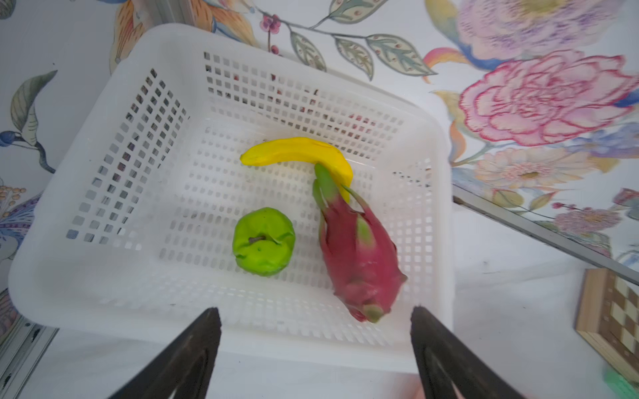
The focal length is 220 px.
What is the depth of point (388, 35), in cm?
24.5
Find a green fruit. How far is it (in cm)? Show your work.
Position in the image: (265, 233)
Opposite edges: (234, 234), (293, 247)
Size in pixels = √((293 − 234)² + (247 − 234)²) = 60 px
Physical size ≈ 6.1 cm
Depth = focal length × physical size / size in pixels = 220 × 6.1 / 60 = 22.4 cm
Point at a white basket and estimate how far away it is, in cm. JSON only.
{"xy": [125, 261], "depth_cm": 22.1}
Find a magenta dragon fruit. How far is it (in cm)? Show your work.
Position in the image: (358, 247)
Opposite edges: (328, 171), (382, 316)
Size in pixels = √((382 − 328)² + (316 − 171)²) = 155 px
Physical size ≈ 16.6 cm
Depth = focal length × physical size / size in pixels = 220 × 16.6 / 155 = 23.6 cm
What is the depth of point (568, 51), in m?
0.21
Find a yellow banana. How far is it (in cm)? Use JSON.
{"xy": [298, 148], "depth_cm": 29.7}
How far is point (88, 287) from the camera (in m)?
0.17
